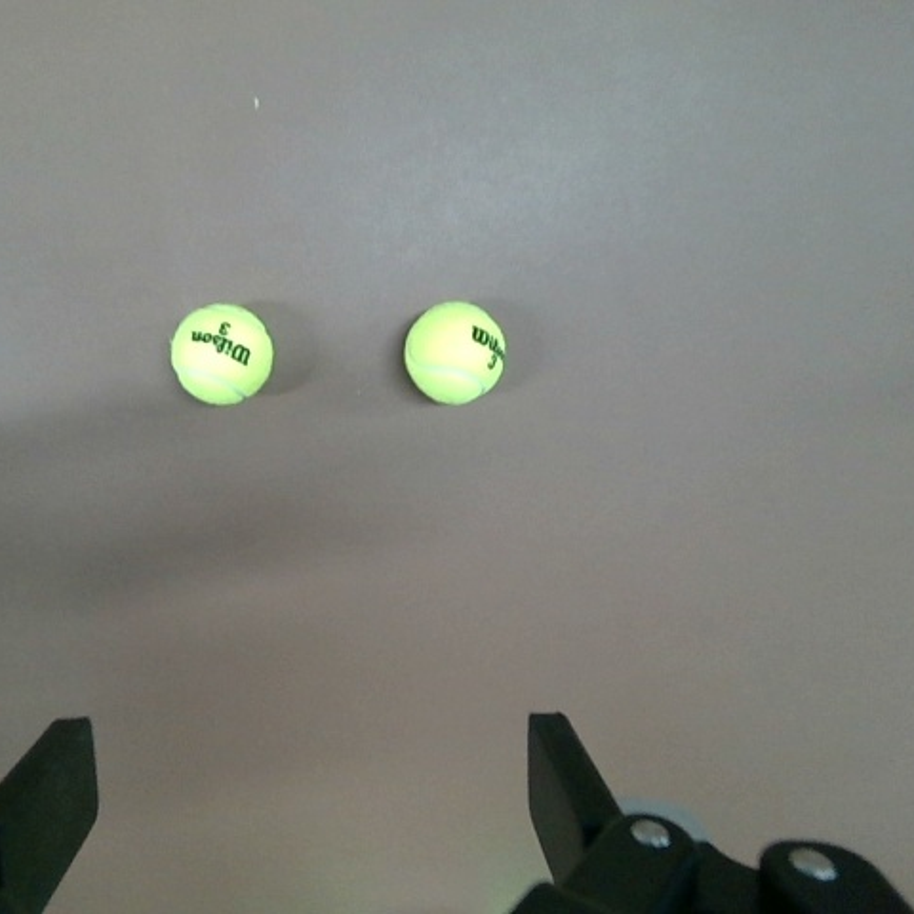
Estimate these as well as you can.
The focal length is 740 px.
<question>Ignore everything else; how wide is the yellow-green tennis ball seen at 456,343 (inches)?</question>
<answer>I'd put it at 2.6 inches.</answer>
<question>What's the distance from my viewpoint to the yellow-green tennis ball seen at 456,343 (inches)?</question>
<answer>About 18.8 inches from the camera.</answer>
